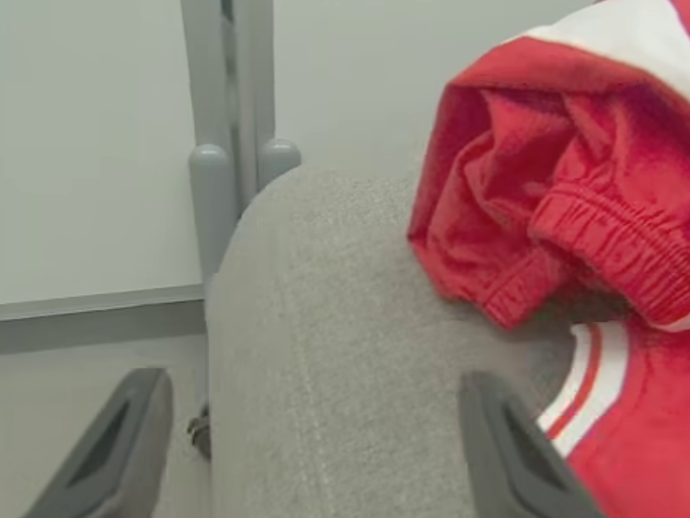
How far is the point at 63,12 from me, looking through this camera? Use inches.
24.2 inches

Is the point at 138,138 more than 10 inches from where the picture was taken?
yes

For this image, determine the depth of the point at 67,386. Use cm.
74.2 centimetres

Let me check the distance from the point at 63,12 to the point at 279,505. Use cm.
51.1 centimetres

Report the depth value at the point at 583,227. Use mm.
208 millimetres

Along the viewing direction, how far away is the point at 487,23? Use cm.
70.0 centimetres

